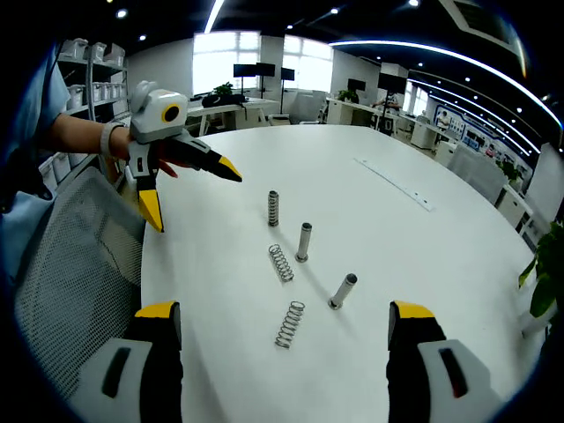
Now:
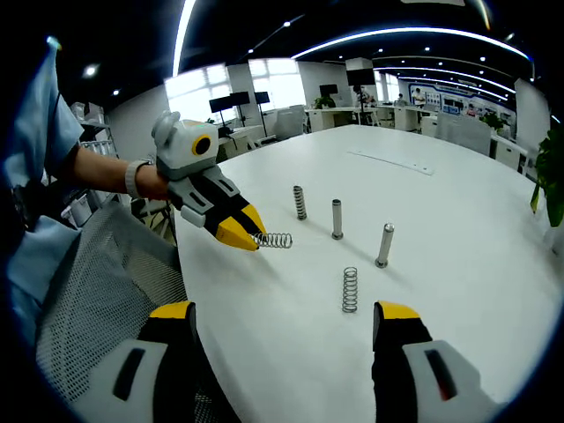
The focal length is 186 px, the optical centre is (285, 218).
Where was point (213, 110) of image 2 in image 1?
[235, 75]
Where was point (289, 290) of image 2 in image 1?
[233, 303]
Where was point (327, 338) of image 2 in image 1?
[253, 363]
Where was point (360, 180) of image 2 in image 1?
[352, 195]
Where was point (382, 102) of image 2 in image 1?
[406, 113]
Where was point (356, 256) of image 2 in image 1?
[312, 286]
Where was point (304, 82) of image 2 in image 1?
[334, 71]
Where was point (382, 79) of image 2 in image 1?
[413, 92]
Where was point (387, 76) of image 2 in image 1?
[418, 90]
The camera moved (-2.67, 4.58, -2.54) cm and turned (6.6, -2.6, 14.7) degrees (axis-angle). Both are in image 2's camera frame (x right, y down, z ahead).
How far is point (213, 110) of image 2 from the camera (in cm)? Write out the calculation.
Same point in image 1: (235, 75)
Lens distortion: too large to triangulate
Depth by eye ≈ 352.2 cm
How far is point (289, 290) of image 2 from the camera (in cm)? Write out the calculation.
Same point in image 1: (233, 303)
Lens distortion: too large to triangulate
Depth by eye ≈ 20.7 cm
